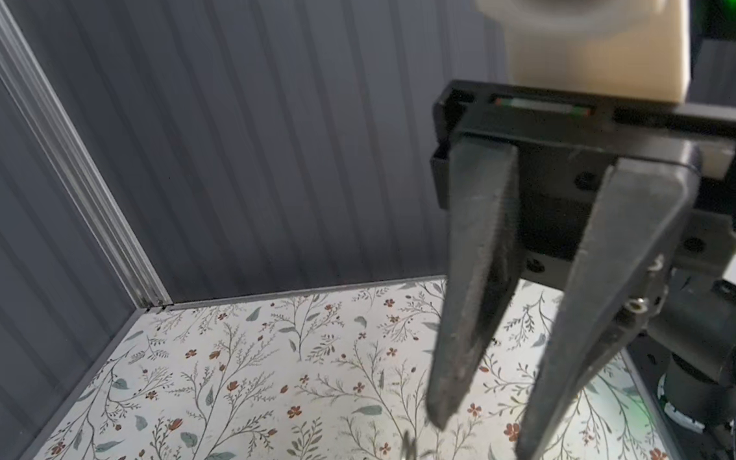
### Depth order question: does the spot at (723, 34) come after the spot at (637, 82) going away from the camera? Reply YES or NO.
YES.

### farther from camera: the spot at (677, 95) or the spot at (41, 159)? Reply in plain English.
It's the spot at (41, 159).

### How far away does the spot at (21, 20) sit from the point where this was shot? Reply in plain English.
I'd say 24.4 inches.

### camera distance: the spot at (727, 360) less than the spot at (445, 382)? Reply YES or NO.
NO.

